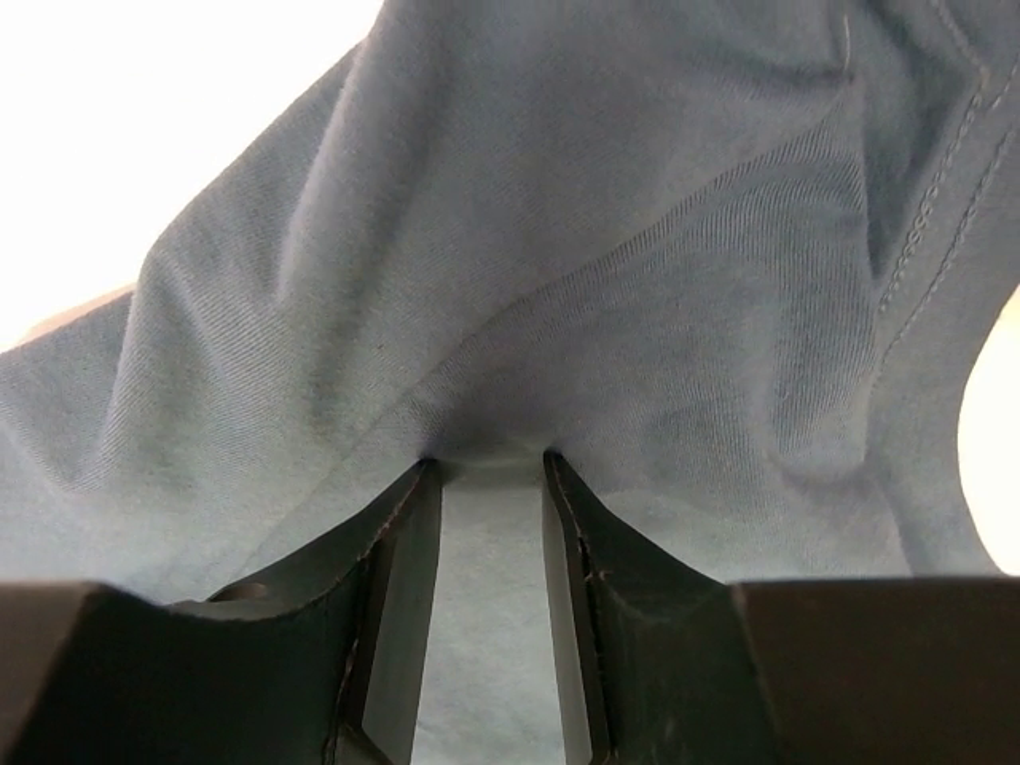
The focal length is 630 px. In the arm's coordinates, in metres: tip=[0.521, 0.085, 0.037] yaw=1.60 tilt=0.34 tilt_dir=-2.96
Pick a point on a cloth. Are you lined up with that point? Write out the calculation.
Cloth: at (689, 246)
Spot straight below the gripper: (491, 468)
Error right in the picture ≈ 0.039 m
Error up in the picture ≈ 0.055 m
Picture right, in the arm's axes = (cos(yaw), sin(yaw)) = (cos(1.60), sin(1.60)) = (-0.029, 1.000)
Picture up, in the arm's axes = (-sin(yaw), cos(yaw)) = (-1.000, -0.029)
Move = error right · picture right + error up · picture up = 0.039 · (-0.029, 1.000) + 0.055 · (-1.000, -0.029) = (-0.056, 0.037) m
Target = tip + move = (0.521, 0.085) + (-0.056, 0.037) = (0.465, 0.122) m
Length of the move = √((-0.056)² + 0.037²) = 0.067 m
Lined up (within 0.02 m)? 0.067 ≥ 0.02, so no
